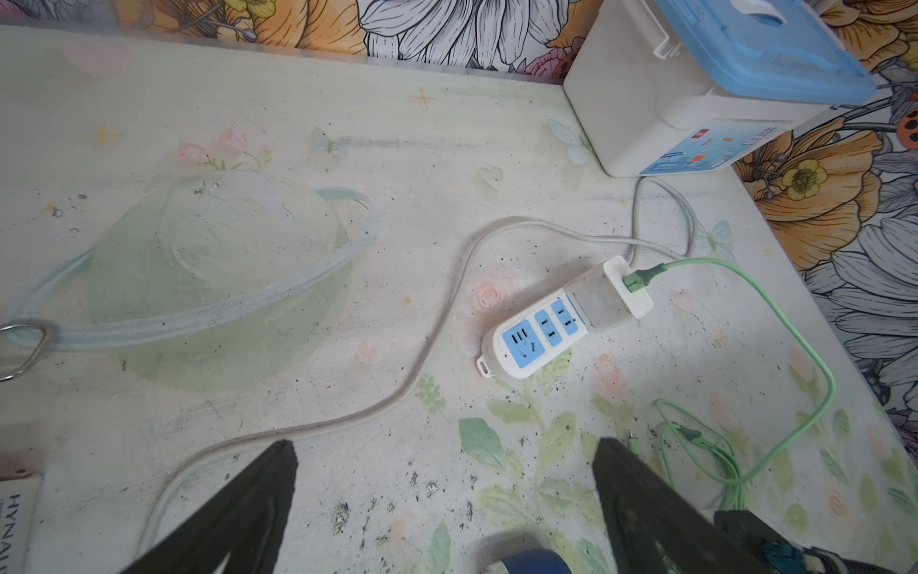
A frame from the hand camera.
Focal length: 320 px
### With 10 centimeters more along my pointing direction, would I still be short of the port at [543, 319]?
Yes.

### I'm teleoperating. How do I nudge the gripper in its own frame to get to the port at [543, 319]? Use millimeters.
95 millimeters right, 94 millimeters down, 210 millimeters forward.

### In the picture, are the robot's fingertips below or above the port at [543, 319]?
Below.

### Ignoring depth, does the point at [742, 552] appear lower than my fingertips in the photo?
Yes.

